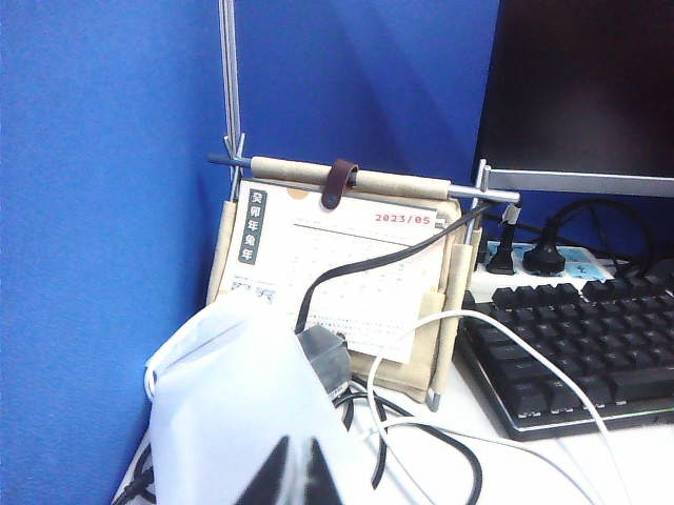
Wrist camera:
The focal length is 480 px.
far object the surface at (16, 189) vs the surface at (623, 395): the surface at (623, 395)
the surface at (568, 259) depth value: 50 centimetres
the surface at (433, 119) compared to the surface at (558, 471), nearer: the surface at (558, 471)
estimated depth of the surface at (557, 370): 31 centimetres
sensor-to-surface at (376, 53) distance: 49 centimetres
